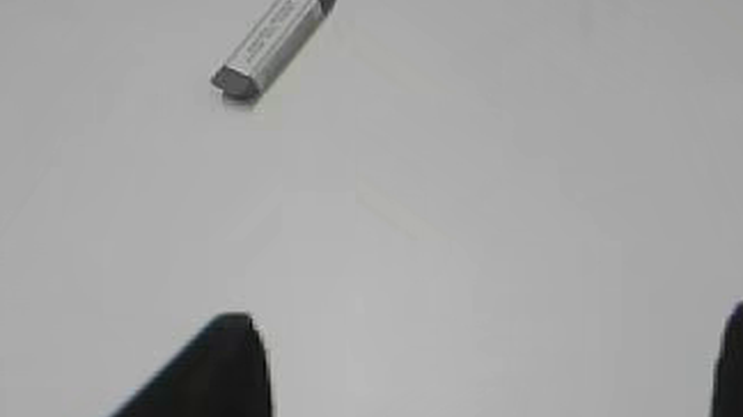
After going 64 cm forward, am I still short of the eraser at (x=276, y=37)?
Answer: No.
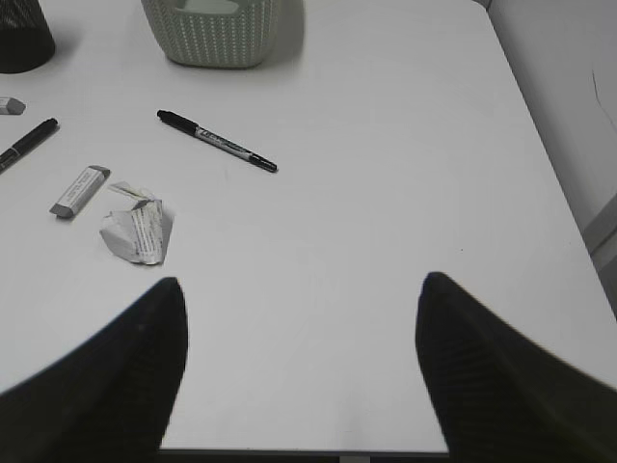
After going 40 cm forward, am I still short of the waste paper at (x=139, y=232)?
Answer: No.
